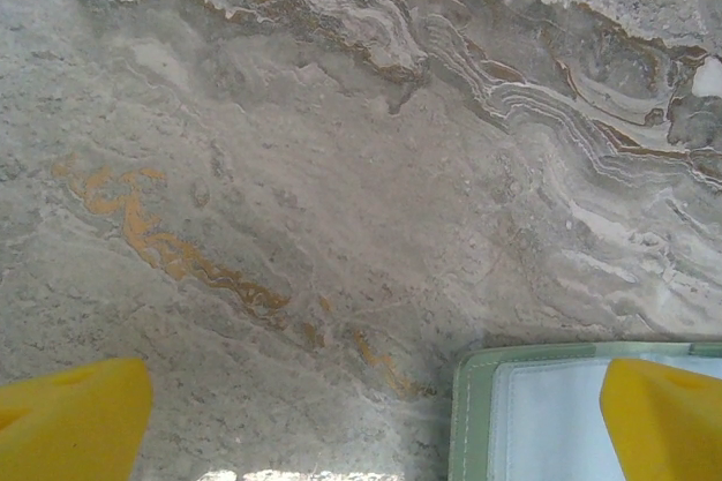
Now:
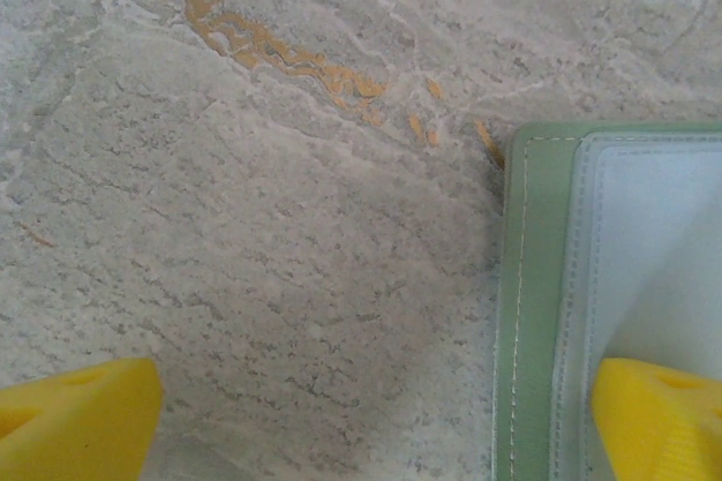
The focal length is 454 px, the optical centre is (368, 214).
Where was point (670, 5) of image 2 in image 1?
[481, 254]
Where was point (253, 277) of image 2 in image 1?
[166, 455]
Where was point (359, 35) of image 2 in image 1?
[271, 259]
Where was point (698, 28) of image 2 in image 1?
[496, 270]
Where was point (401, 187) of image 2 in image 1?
[296, 378]
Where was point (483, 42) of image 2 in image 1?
[362, 271]
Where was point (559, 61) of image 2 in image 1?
[412, 288]
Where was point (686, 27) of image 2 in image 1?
[489, 269]
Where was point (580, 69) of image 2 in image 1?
[425, 294]
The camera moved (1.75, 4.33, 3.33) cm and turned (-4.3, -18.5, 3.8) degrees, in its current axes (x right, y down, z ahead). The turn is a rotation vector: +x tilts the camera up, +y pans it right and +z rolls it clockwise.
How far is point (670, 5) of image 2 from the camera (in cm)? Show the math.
Match in image 1: (481, 254)
Lens distortion: small
Corrected for the turn = (481, 254) rotated by (4.3, 18.5, -3.8) degrees = (658, 209)
Shift in y = 209 - 5 = 204 px
Pixels from centre = 209 - 214 = -5 px
Depth = (focal length × move down - pixels from centre × move ahead) / shift = (454 × 4.33 - (-5) × 3.33) / 204 = (1965.82 - (-16.65)) / 204 = 1982.47 / 204 = 9.7 cm
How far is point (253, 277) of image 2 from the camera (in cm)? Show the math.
Match in image 1: (166, 455)
Lens distortion: small
Corrected for the turn = (166, 455) rotated by (4.3, 18.5, -3.8) degrees = (341, 403)
Shift in y = 403 - 277 = 126 px
Pixels from centre = 403 - 214 = 189 px
Depth = (focal length × move down - pixels from centre × move ahead) / shift = (454 × 4.33 - 189 × 3.33) / 126 = (1965.82 - 629.37) / 126 = 1336.45 / 126 = 10.6 cm
